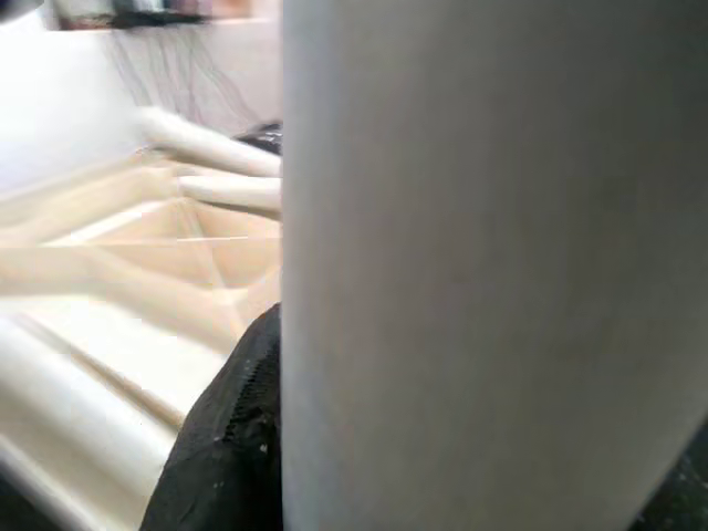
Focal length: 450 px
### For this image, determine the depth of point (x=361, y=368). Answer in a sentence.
Point (x=361, y=368) lies at roughly 59 mm from the camera.

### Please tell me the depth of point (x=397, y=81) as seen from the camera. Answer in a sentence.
Looking through the camera, point (x=397, y=81) is about 50 mm away.

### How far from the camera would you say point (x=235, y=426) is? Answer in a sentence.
By my estimate, point (x=235, y=426) is 62 mm from the camera.

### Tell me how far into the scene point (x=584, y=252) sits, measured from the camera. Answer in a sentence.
From the lens, point (x=584, y=252) is about 50 mm away.

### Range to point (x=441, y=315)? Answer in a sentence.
The distance between the lens and point (x=441, y=315) is 55 mm.

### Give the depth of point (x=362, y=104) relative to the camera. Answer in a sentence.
From the lens, point (x=362, y=104) is about 53 mm away.

